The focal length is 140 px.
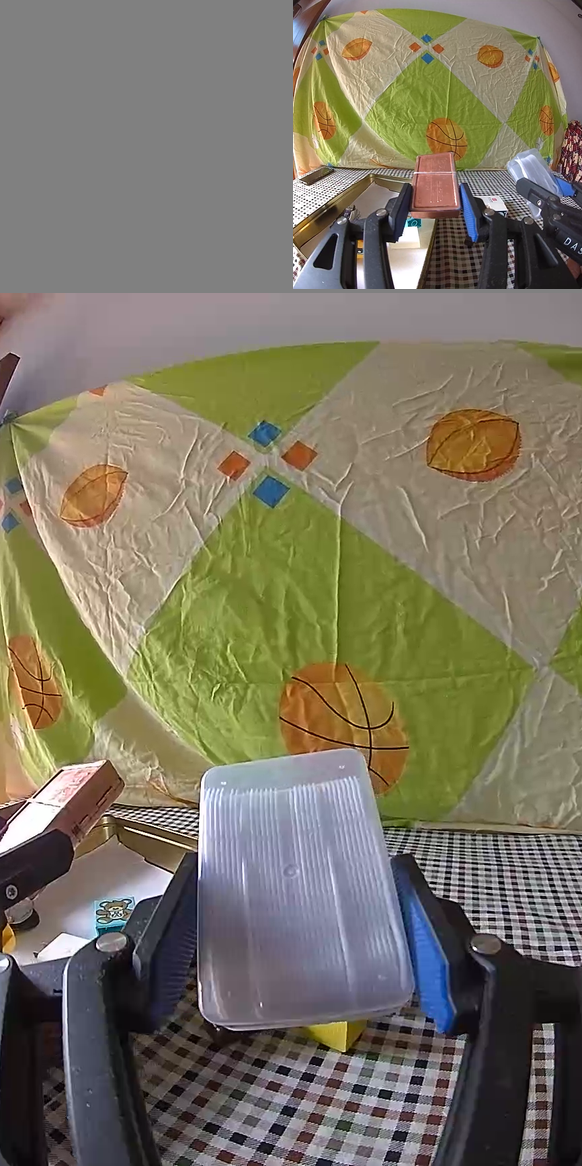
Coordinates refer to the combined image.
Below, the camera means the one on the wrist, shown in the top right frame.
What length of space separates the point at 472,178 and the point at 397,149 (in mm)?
295

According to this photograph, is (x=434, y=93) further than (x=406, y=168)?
No

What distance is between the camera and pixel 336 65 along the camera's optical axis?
37.2 centimetres

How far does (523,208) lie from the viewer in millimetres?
269

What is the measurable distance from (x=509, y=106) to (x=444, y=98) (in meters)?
0.279

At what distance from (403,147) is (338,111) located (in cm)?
30.7

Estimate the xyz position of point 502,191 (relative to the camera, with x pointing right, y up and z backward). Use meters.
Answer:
(0.205, -0.142, -0.370)

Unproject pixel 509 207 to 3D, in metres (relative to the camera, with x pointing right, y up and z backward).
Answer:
(0.183, -0.156, -0.281)

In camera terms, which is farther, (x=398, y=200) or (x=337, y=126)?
(x=337, y=126)

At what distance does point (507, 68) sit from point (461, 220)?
23.88 inches

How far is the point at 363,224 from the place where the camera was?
0.211 ft

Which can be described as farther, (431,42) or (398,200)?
(431,42)

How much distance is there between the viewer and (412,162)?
512 mm

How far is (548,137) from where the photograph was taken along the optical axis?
21.12 inches

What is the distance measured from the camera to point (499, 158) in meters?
0.530

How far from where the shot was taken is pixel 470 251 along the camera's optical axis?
16.1 centimetres

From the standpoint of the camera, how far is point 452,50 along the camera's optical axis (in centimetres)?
43.7

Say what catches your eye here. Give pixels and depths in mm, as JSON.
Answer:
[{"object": "gold metal tray", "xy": [328, 206], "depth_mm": 170}, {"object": "copper-coloured flat box", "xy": [435, 184], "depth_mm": 117}]
